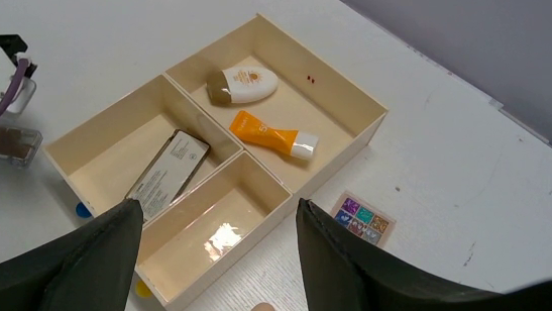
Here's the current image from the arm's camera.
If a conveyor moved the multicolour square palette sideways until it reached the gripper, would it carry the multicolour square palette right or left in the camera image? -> left
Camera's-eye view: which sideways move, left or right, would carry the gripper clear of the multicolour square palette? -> left
